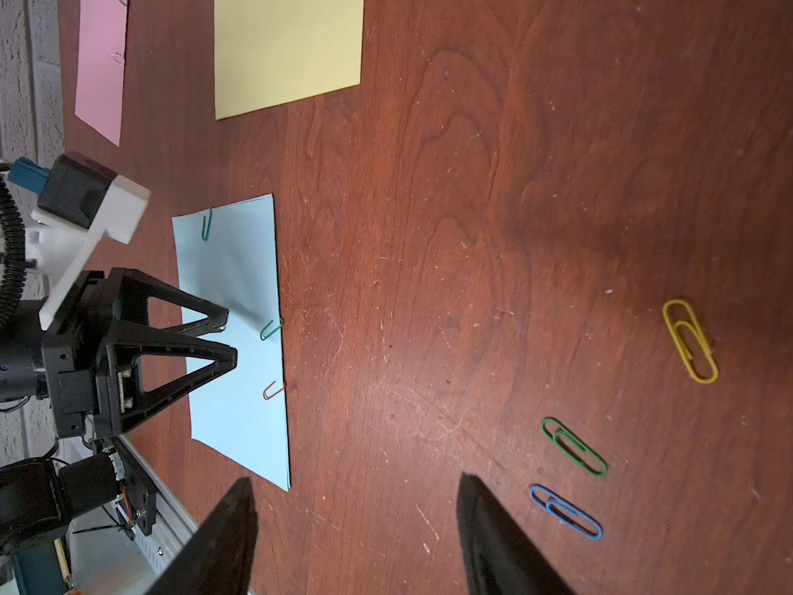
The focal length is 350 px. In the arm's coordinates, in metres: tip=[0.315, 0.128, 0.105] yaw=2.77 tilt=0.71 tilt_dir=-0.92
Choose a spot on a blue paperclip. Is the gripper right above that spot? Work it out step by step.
Blue paperclip: pixel (570, 513)
Going straight down, the gripper lands at: (478, 388)
Gap right in the image ≈ 0.043 m
Gap up in the image ≈ -0.043 m
Image right, in the arm's axes = (cos(yaw), sin(yaw)) = (cos(2.77), sin(2.77)) = (-0.932, 0.363)
Image up, in the arm's axes = (-sin(yaw), cos(yaw)) = (-0.363, -0.932)
Move = gap right × image right + gap up × image up = 0.043 × (-0.932, 0.363) + (-0.043) × (-0.363, -0.932) = (-0.024, 0.056) m
Target = tip + move = (0.315, 0.128) + (-0.024, 0.056) = (0.291, 0.184) m
Distance to move = √((-0.024)² + 0.056²) = 0.061 m
Lined up (within 0.02 m)? 0.061 ≥ 0.02, so no
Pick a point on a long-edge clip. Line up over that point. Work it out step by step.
Long-edge clip: pixel (563, 432)
Going straight down, the gripper lands at: (478, 388)
Gap right in the image ≈ 0.037 m
Gap up in the image ≈ -0.010 m
Image right, in the arm's axes = (cos(yaw), sin(yaw)) = (cos(2.77), sin(2.77)) = (-0.932, 0.363)
Image up, in the arm's axes = (-sin(yaw), cos(yaw)) = (-0.363, -0.932)
Move = gap right × image right + gap up × image up = 0.037 × (-0.932, 0.363) + (-0.010) × (-0.363, -0.932) = (-0.031, 0.023) m
Target = tip + move = (0.315, 0.128) + (-0.031, 0.023) = (0.284, 0.151) m
Distance to move = √((-0.031)² + 0.023²) = 0.039 m
Lined up already (within 0.02 m)? 0.039 ≥ 0.02, so no
